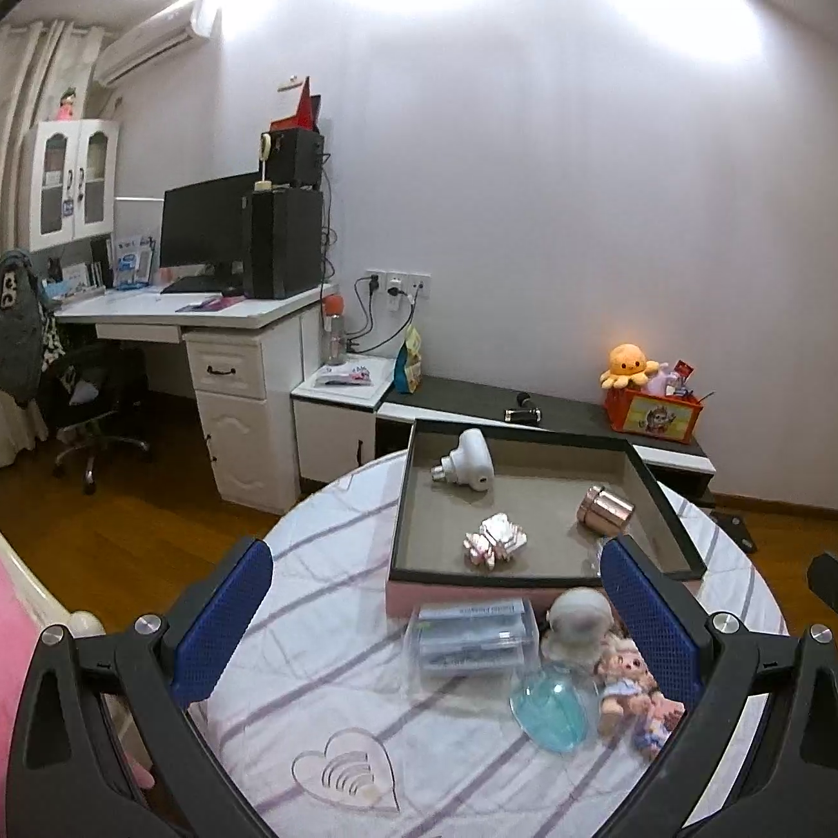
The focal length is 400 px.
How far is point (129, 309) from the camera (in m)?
1.103
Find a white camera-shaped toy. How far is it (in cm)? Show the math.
Pixel: (465, 465)
Endpoints: (459, 486), (473, 428)
Size in pixels = √((473 − 459)² + (486 − 428)²) = 60 px
Actual size ≈ 6.8 cm
Depth = focal length × actual size ÷ size in pixels = 400 × 6.8 ÷ 60 = 45.3 cm
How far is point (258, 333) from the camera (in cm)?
102.4
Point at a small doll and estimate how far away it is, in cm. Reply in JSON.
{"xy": [625, 676], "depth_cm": 22.1}
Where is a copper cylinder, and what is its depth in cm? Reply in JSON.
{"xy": [603, 510], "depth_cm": 37.4}
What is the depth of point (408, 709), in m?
0.221
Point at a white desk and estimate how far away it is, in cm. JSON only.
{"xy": [196, 316], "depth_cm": 100.9}
